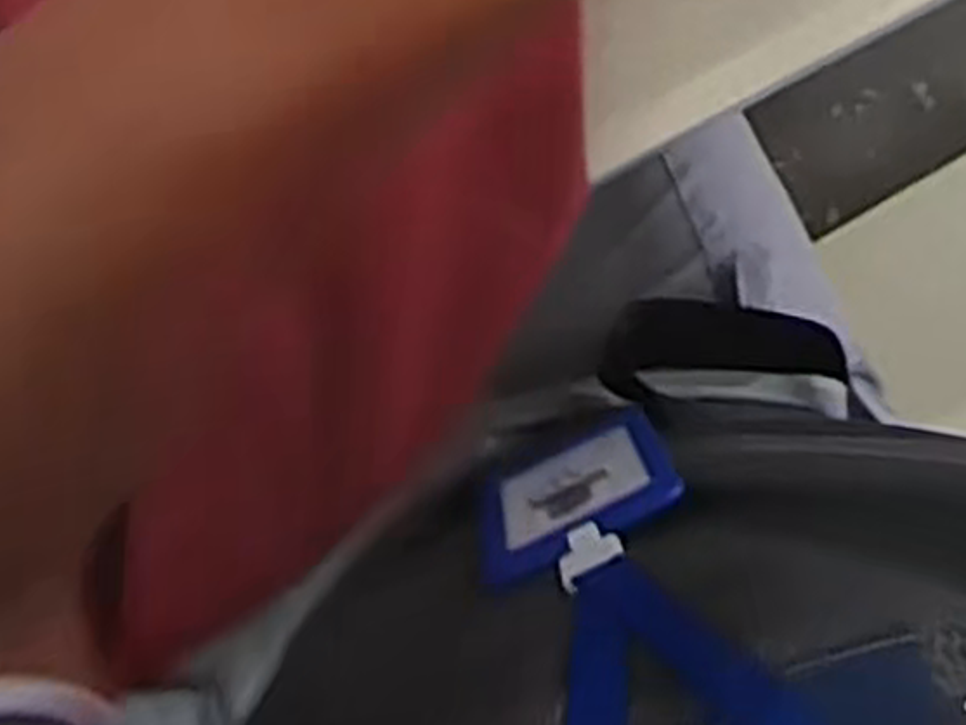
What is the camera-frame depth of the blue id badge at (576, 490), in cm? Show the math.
Edge pixels: (480, 540), (669, 452)
Actual size across the view ≈ 7.2 cm
Apparent size = sqrt((669 - 480)^2 + (540 - 452)^2) = 208 px
Focal length ≈ 1340 px
Depth = focal length * actual size / apparent size = 1340 * 7.2 / 208 = 46.4 cm
